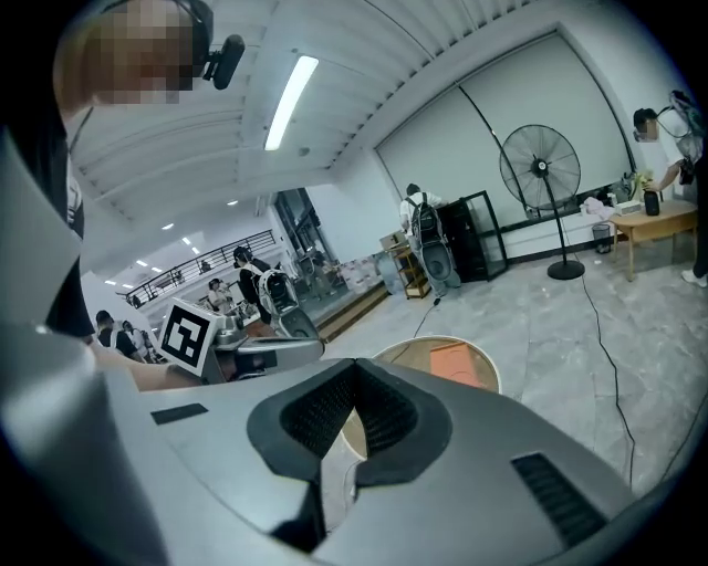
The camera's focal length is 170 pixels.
Prompt: Say the depth of the surface at (440, 149).
A) 2.03 m B) 4.25 m
Response: A

Prompt: Report the depth value at the surface at (354, 317).
A) 4.06 m B) 1.75 m C) 2.66 m
Response: C

Prompt: How distant is the surface at (373, 138) from the surface at (497, 276)?
A) 4.61 m B) 2.99 m
Response: B

Prompt: What is the distance between the camera and the surface at (416, 144)?
A) 4.73 m B) 1.06 m C) 10.01 m D) 2.24 m
Response: D

Prompt: depth of the surface at (410, 144)
A) 2.30 m B) 3.93 m
Response: A

Prompt: depth of the surface at (375, 196)
A) 4.81 m B) 3.09 m C) 11.61 m D) 7.47 m
Response: B

